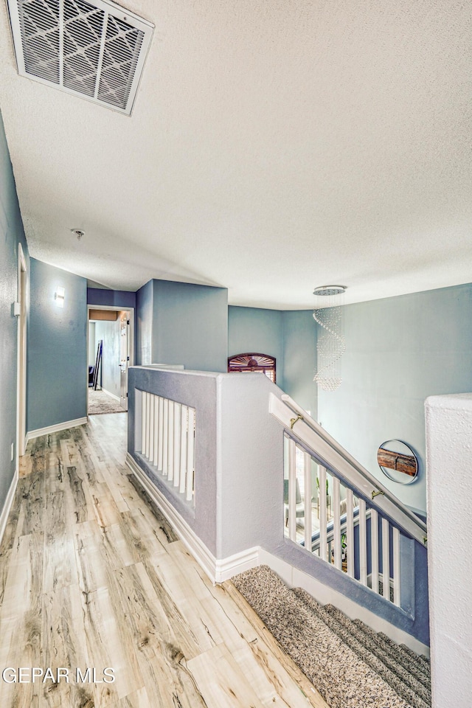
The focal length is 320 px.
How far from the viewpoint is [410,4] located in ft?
3.65

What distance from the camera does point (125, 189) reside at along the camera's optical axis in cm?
242

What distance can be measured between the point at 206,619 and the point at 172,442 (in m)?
1.04

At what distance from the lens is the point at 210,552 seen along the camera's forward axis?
158 cm

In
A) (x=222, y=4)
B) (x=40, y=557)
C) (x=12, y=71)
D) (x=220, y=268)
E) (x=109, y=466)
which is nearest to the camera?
(x=222, y=4)

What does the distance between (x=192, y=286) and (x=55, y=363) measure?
2.38m

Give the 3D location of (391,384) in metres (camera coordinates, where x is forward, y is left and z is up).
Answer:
(6.04, -2.91, -0.57)

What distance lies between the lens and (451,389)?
5137 mm

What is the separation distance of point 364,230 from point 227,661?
318 cm

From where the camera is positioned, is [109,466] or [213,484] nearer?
[213,484]

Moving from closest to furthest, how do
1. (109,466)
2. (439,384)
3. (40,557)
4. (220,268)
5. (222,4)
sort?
1. (222,4)
2. (40,557)
3. (109,466)
4. (220,268)
5. (439,384)

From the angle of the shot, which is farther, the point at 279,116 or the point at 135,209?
the point at 135,209

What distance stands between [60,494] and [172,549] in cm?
127

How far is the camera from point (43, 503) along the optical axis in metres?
2.39

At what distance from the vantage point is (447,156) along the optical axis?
193 cm

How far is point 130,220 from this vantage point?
2963mm

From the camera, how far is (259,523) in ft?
5.33

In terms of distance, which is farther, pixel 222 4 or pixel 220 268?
pixel 220 268

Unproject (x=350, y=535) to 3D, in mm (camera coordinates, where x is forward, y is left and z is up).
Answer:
(1914, -677, -1073)

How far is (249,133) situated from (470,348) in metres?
4.82

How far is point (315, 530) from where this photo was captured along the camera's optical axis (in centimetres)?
578

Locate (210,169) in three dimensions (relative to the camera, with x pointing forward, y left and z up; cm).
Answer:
(213, 17, 121)

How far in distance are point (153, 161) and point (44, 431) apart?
3.99 meters
